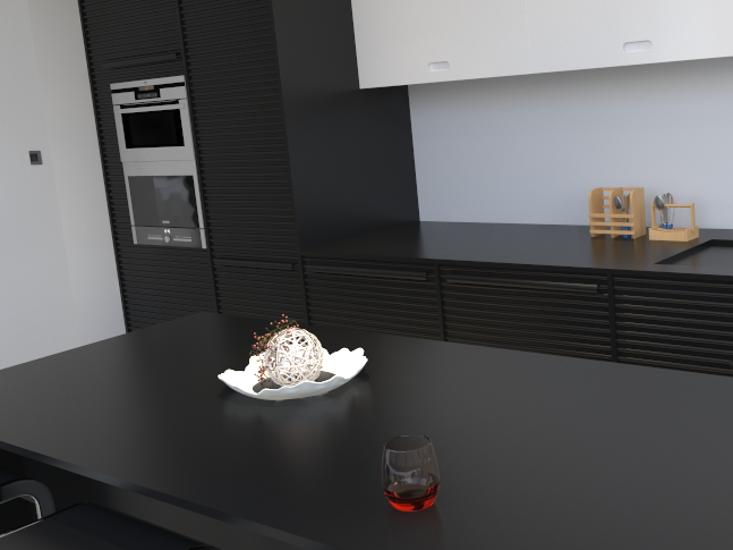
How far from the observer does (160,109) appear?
4786 millimetres

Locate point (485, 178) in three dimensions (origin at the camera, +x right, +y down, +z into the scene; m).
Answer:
(0.55, -0.45, 4.63)

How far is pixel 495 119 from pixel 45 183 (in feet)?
7.51

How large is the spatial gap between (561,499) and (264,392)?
2.78 ft

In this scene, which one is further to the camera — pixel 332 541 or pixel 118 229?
pixel 118 229

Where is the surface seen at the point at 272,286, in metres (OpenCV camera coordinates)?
(-0.42, 0.05, 4.56)

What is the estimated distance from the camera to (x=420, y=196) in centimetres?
491

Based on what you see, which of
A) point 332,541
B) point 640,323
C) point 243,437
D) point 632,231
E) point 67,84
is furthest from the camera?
point 67,84

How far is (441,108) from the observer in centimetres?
471

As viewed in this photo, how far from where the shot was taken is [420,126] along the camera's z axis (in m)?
4.82

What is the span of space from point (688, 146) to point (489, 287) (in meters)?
1.01

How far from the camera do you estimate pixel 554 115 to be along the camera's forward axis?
14.1ft

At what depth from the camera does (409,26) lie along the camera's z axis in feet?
14.1

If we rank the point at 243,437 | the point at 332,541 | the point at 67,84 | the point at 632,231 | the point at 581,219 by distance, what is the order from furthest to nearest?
the point at 67,84 > the point at 581,219 > the point at 632,231 > the point at 243,437 > the point at 332,541

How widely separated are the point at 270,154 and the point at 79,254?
1.38m

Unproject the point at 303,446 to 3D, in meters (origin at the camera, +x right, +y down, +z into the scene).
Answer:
(-0.12, 0.33, 1.97)

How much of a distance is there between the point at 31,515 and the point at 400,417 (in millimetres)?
1367

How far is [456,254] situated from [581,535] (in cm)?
248

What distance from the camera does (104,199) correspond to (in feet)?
17.3

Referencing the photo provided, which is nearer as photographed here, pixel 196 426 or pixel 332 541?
pixel 332 541

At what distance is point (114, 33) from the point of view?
497 centimetres

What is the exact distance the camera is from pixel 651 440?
180cm

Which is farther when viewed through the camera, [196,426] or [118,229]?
[118,229]
